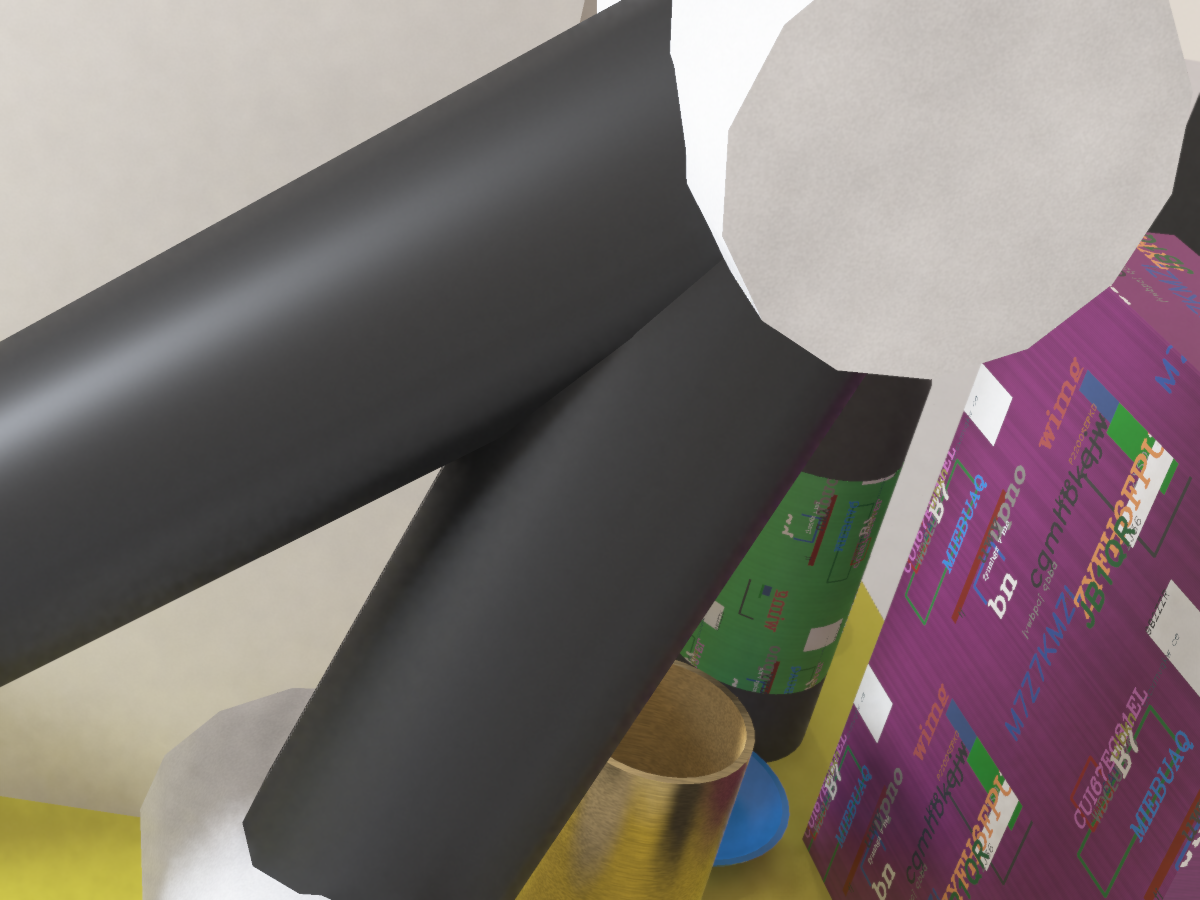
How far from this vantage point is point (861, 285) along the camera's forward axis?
0.355 m

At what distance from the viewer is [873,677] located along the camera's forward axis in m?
0.693

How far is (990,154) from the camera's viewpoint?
0.346 m

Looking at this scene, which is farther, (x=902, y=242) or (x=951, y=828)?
(x=951, y=828)

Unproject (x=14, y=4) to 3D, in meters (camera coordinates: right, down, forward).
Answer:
(-0.170, -0.129, 0.513)

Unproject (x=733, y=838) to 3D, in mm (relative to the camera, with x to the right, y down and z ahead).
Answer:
(55, 161, 730)

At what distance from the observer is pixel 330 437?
387 mm

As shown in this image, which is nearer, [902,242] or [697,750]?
[902,242]

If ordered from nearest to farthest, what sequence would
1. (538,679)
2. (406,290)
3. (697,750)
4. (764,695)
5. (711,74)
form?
(711,74) < (406,290) < (538,679) < (697,750) < (764,695)

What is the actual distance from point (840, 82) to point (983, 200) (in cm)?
4.2

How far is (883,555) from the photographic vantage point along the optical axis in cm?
263.9

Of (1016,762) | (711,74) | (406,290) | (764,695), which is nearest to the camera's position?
(711,74)

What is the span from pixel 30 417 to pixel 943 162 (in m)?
0.207

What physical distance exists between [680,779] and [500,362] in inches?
9.84

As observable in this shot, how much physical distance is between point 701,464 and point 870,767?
0.336m

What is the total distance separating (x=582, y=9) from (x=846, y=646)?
44.4cm

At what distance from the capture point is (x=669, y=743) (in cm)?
65.9

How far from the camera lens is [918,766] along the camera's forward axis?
658mm

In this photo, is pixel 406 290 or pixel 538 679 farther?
pixel 538 679

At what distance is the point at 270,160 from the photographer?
539mm

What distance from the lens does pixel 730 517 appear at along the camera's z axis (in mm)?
403

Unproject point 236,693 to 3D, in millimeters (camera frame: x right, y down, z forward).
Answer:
(-132, 89, 642)

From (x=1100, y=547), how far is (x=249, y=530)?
286 mm
